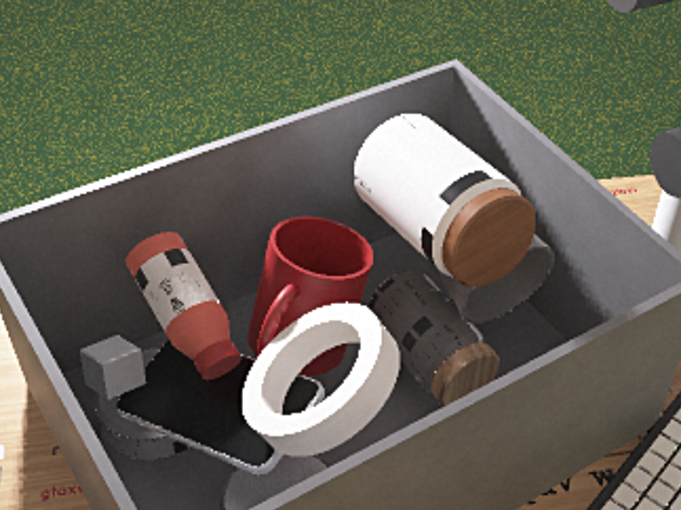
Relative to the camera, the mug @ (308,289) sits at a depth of 71.8cm.
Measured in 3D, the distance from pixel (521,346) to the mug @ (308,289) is 22.1cm.
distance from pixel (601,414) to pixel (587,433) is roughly 1.9cm
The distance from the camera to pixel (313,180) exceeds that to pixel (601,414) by 13.0cm.
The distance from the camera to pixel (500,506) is 71.5cm.
